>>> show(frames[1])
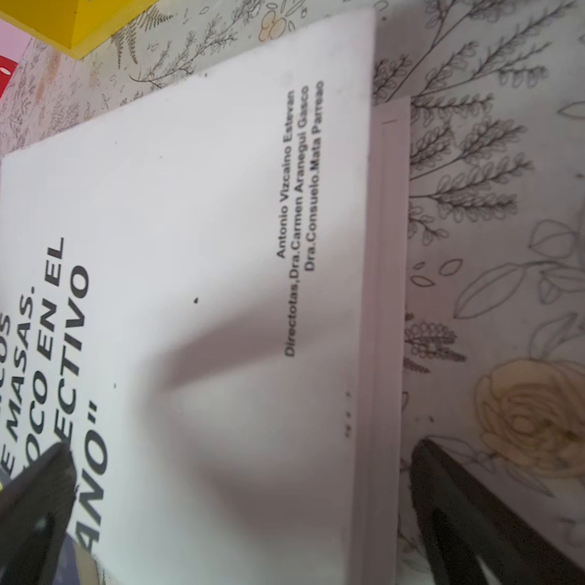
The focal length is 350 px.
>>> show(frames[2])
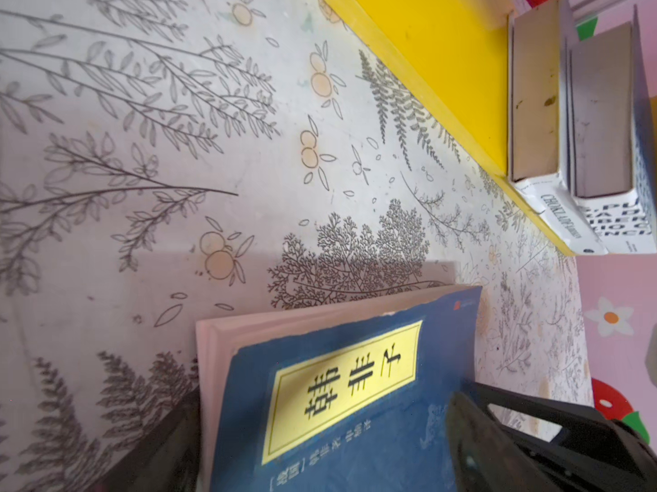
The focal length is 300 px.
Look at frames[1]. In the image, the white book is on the left.
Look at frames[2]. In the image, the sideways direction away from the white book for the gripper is left.
